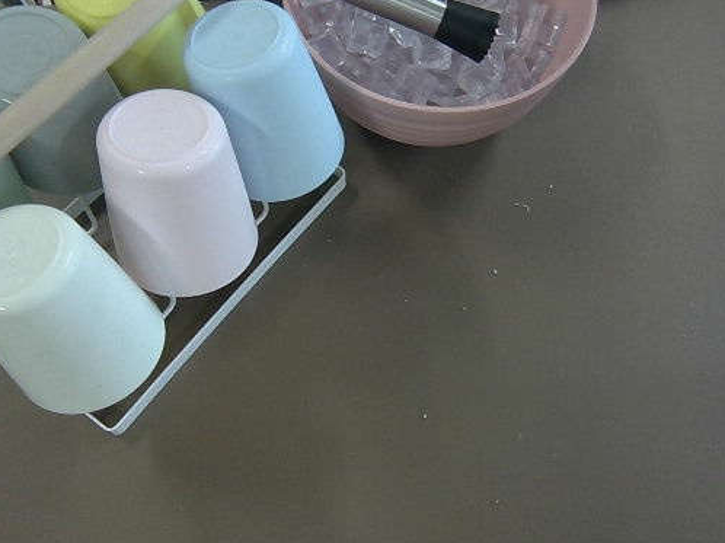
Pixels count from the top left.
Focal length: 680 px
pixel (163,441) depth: 40.8 cm
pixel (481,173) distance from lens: 48.4 cm
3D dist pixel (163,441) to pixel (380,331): 14.9 cm
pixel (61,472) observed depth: 40.0 cm
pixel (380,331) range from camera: 43.7 cm
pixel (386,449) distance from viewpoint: 40.8 cm
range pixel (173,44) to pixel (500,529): 32.7 cm
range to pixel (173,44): 36.8 cm
